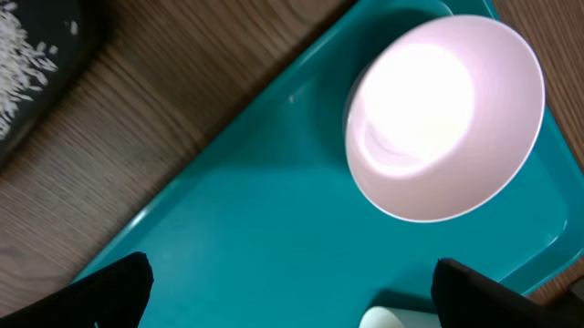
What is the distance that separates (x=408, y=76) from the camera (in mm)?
193

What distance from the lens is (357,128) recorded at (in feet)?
0.645

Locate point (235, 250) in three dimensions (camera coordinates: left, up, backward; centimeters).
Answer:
(4.6, -6.8, -23.5)

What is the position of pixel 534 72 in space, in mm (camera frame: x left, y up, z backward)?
(-132, 51, -161)

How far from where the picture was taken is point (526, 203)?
10.04 inches

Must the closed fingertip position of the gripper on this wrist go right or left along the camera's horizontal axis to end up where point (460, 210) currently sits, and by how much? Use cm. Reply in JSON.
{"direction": "right", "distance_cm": 11.0}

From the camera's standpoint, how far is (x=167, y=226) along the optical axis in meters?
0.220

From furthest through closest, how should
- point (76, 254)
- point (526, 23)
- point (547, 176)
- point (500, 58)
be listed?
point (547, 176) > point (76, 254) > point (526, 23) > point (500, 58)

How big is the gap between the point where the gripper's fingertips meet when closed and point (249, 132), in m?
0.123

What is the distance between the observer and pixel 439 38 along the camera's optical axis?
0.550 ft

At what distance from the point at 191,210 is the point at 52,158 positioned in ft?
0.316

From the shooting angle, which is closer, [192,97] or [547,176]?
[192,97]

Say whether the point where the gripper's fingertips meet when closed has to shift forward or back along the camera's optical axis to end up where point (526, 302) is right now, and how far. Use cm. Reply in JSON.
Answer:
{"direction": "back", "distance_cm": 3.0}

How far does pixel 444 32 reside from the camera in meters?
0.158

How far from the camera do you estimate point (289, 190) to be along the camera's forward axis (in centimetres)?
22.2

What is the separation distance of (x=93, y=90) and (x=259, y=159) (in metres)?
0.113

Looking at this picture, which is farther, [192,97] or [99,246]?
[99,246]

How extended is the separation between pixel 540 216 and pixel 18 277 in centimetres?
43.4

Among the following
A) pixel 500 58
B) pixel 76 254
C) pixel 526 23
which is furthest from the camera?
pixel 76 254

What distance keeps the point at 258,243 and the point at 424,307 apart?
0.179 m

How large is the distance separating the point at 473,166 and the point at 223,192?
0.576ft

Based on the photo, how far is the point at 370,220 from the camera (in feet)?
0.791

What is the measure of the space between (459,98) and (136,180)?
228 mm

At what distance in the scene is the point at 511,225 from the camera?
0.261m

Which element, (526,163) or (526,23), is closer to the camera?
(526,23)

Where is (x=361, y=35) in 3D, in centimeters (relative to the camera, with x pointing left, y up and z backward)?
(-4.4, 8.3, -18.9)

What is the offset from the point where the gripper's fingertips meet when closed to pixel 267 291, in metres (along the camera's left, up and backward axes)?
(0.021, -0.075, -0.158)
